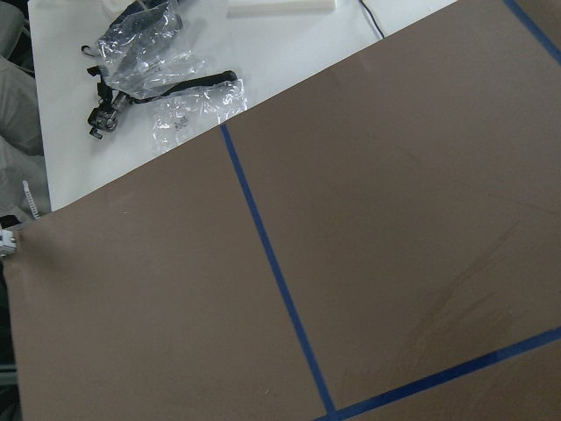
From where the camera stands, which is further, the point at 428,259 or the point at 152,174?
the point at 152,174

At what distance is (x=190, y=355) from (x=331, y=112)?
350 millimetres

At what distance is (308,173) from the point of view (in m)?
0.51

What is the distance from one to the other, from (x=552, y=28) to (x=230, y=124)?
0.41 meters

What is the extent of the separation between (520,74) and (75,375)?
0.66 meters

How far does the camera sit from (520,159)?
1.447 ft

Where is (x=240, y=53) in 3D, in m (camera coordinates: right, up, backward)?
(-0.074, 0.290, -0.745)

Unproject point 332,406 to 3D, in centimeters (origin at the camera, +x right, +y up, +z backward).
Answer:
(5.4, -20.1, -42.4)

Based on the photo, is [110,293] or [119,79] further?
[119,79]

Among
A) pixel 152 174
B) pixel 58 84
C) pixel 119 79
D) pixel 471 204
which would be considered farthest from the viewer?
pixel 58 84

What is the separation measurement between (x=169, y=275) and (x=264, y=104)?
264 millimetres

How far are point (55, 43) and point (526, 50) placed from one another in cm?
90.5

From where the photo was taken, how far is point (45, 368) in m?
0.54

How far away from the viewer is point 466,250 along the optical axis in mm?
430

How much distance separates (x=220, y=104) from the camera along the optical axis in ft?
2.30

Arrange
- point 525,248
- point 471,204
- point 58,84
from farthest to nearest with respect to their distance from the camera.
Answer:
point 58,84, point 471,204, point 525,248

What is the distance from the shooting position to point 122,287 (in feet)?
1.79

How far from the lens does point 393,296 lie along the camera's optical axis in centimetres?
43.8

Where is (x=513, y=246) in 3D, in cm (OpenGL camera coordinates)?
(23.8, -3.5, -41.7)

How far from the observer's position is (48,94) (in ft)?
2.78

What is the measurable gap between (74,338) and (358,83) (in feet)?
1.66

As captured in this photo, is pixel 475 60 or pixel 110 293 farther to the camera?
pixel 110 293

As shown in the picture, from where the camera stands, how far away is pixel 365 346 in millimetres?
431
